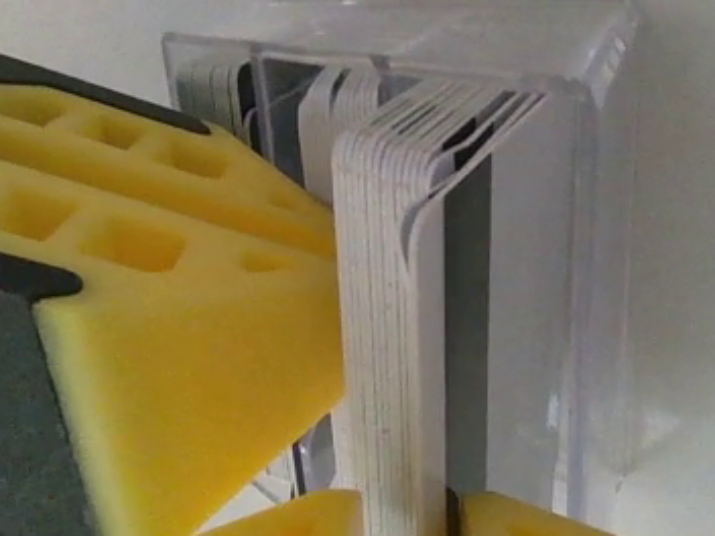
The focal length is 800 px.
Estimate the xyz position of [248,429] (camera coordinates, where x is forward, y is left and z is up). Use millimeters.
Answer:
(95, 13, -19)

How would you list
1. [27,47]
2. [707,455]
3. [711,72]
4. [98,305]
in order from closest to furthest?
[98,305] → [711,72] → [707,455] → [27,47]

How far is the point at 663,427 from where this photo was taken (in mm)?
164

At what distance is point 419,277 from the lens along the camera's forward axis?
0.275ft

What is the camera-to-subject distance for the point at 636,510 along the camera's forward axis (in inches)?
6.94

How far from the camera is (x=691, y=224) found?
145 millimetres

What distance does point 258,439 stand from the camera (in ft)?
0.32

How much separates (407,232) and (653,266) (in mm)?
88

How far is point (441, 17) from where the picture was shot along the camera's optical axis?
0.16m

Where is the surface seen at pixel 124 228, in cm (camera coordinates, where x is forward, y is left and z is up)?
(9.3, 2.7, 0.5)

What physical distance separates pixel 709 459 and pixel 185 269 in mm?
122

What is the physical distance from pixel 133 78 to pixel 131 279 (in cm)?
17.8

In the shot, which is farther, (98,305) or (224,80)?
(224,80)

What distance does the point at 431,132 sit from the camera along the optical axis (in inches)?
3.33

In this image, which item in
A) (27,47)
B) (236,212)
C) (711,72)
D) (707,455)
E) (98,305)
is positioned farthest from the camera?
(27,47)

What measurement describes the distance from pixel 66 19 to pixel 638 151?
0.632ft

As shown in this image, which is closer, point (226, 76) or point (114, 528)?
point (114, 528)

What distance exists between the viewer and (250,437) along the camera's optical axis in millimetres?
96

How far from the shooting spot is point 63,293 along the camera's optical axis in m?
0.08

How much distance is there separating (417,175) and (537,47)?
0.06 meters

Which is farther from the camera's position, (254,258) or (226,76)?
(226,76)

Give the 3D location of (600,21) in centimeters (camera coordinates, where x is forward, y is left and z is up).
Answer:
(13.3, -4.1, 4.2)

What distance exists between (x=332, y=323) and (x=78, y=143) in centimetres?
4.2
